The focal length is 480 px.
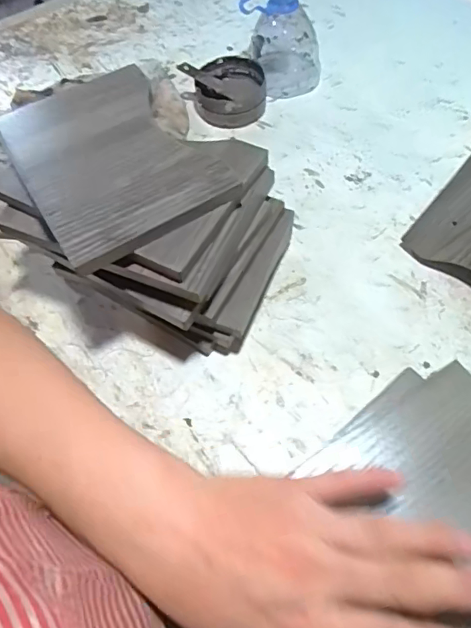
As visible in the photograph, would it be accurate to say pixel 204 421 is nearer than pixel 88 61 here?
Yes

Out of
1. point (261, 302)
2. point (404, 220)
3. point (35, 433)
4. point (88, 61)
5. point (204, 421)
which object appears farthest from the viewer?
point (88, 61)

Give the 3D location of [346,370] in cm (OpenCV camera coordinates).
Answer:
(10.3, 5.2, 44.9)

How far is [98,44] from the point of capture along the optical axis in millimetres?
735

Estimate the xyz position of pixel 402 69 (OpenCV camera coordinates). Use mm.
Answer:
(241, -354, 665)

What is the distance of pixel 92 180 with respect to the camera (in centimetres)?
39.3

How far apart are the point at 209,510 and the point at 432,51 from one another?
0.71 meters

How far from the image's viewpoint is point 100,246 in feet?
1.17

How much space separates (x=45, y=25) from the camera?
0.78 metres

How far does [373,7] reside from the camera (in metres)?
0.73

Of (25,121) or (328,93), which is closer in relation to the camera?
(25,121)

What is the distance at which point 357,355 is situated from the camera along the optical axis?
453 mm

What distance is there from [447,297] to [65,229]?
363 mm

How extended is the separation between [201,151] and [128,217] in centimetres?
8.9

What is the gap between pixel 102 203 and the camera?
1.248 ft

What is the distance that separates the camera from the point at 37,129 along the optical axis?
0.43 metres

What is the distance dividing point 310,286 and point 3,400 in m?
0.32

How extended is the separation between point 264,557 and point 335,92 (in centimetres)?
60.1

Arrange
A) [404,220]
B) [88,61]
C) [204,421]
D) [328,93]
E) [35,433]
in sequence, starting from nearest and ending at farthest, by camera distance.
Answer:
1. [35,433]
2. [204,421]
3. [404,220]
4. [328,93]
5. [88,61]

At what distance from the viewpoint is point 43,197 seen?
390 millimetres

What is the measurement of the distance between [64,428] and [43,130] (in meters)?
0.29

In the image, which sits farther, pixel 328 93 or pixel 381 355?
pixel 328 93

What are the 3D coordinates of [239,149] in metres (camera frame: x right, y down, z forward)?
(0.003, -0.140, 0.405)
